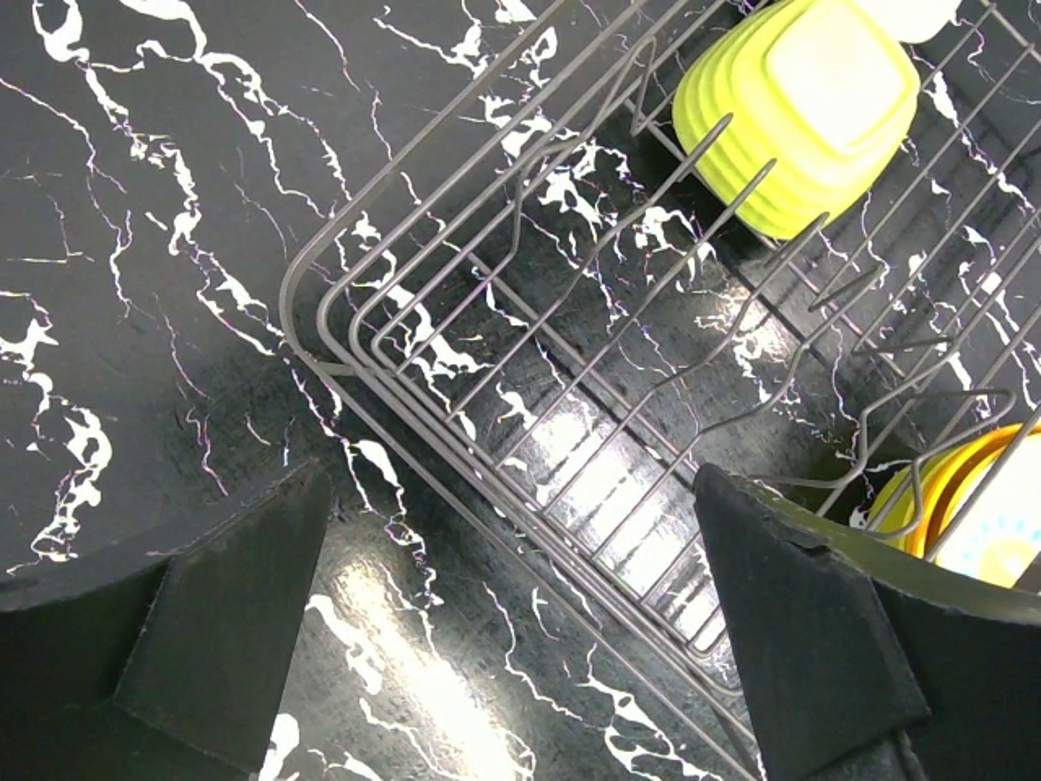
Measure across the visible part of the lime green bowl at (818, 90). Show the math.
Real size ~ 9.3 cm
Opposite edges: (724, 36), (871, 183)
Size in the image = sqrt((871 - 724)**2 + (183 - 36)**2) = 208 px
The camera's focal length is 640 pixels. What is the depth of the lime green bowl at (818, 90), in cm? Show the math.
Depth = focal length * real size / size in the image = 640 * 9.3 / 208 = 28.6 cm
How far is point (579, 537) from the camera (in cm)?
30.8
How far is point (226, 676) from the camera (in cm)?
9.8
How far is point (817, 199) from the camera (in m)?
0.279
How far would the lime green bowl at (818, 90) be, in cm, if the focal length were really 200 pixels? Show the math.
Depth = focal length * real size / size in the image = 200 * 9.3 / 208 = 8.9 cm
